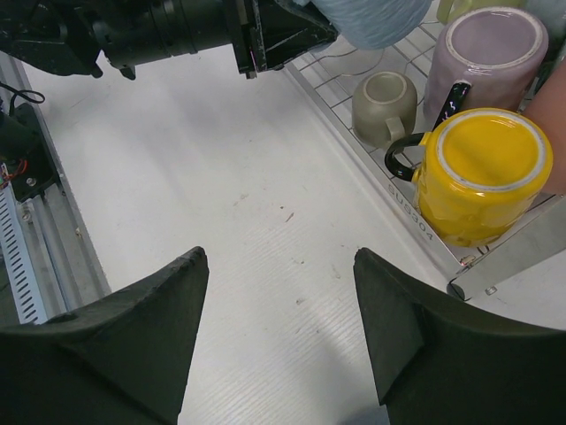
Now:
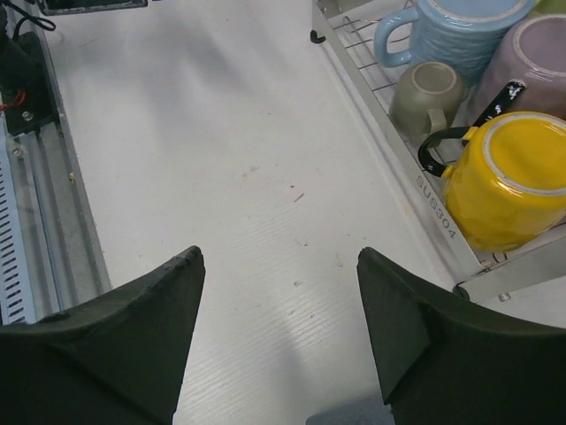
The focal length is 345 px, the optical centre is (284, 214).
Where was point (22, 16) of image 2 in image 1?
[13, 93]
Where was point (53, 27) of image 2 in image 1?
[42, 99]
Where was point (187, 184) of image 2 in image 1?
[182, 223]
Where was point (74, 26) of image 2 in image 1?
[62, 90]
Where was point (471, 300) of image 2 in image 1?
[464, 298]
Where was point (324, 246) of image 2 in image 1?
[317, 262]
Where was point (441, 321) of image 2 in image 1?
on the gripper
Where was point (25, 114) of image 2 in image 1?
[29, 181]
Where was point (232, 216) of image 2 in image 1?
[228, 247]
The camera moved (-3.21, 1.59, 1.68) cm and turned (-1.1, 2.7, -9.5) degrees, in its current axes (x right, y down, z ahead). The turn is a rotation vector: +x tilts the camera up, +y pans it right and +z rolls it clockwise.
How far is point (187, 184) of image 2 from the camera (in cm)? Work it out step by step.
In image 1: (182, 223)
Lens distortion: small
With the camera's turn undone = (182, 223) rotated by (1.1, -2.7, 9.5) degrees = (165, 198)
Parallax in x = 165 − 187 = -22 px
Pixels from centre = 165 − 284 = -119 px
Depth = (focal length × move right − pixels from centre × move ahead) / parallax = (345 × (-3.21) − (-119) × 1.68) / (-22) = (-1107.45 − (-199.92)) / (-22) = -907.53 / (-22) = 41.3 cm
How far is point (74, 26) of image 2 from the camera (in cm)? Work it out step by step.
In image 1: (62, 90)
Lens distortion: small
With the camera's turn undone = (62, 90) rotated by (1.1, -2.7, 9.5) degrees = (62, 41)
Parallax in y = 41 − 26 = 15 px
Pixels from centre = 41 − 214 = -173 px
Depth = (focal length × move down − pixels from centre × move ahead) / parallax = (345 × 1.59 − (-173) × 1.68) / 15 = (548.55 − (-290.64)) / 15 = 839.19 / 15 = 55.9 cm
